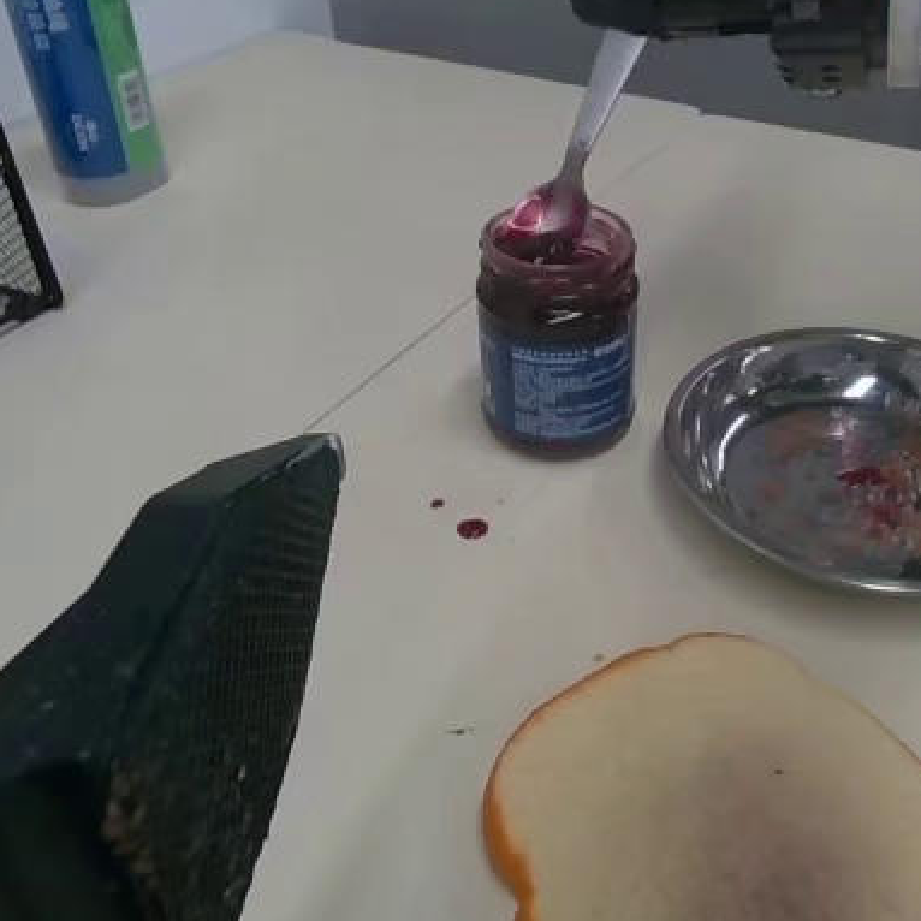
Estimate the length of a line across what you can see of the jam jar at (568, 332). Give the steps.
Physical size ≈ 5.3 cm
Endpoints: (479, 337), (632, 329)
Size in the image = sqrt((632 - 479)^2 + (337 - 329)^2) = 153 px
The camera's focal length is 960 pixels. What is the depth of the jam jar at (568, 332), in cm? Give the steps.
Distance = focal length * physical size / size in the image = 960 * 5.3 / 153 = 33.3 cm
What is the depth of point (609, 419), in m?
0.349
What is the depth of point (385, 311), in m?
0.439
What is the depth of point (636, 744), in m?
0.242
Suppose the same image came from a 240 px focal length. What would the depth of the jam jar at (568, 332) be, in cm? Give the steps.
Distance = focal length * physical size / size in the image = 240 * 5.3 / 153 = 8.3 cm
